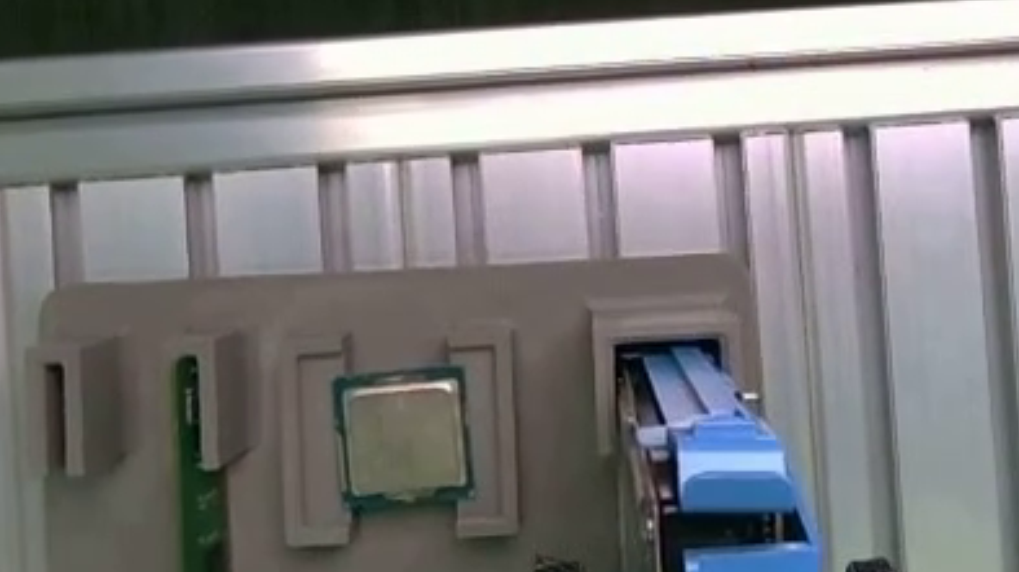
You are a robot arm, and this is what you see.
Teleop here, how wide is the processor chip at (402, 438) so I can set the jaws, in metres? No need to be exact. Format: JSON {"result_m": 0.04}
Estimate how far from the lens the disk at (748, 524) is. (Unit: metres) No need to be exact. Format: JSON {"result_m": 0.16}
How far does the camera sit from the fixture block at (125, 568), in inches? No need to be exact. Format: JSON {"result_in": 11}
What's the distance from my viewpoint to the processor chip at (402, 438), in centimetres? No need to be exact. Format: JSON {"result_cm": 28}
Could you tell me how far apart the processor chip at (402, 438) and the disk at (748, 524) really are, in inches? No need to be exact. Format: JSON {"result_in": 6}
